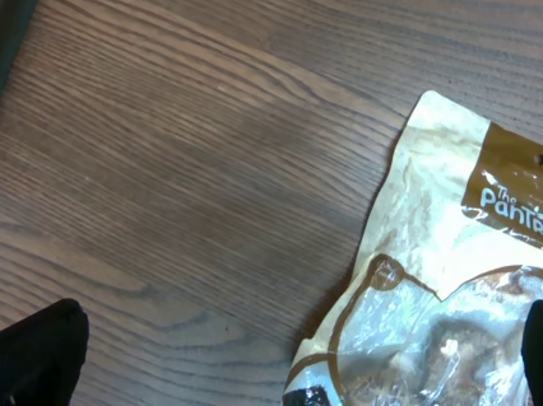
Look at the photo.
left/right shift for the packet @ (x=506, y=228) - 11.0 centimeters to the right.
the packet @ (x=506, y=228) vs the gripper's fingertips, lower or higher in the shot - Higher.
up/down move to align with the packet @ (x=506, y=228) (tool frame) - 4.7 centimeters down.
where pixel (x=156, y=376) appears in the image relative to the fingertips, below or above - Below.
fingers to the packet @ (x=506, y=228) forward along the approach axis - 11.3 centimeters.
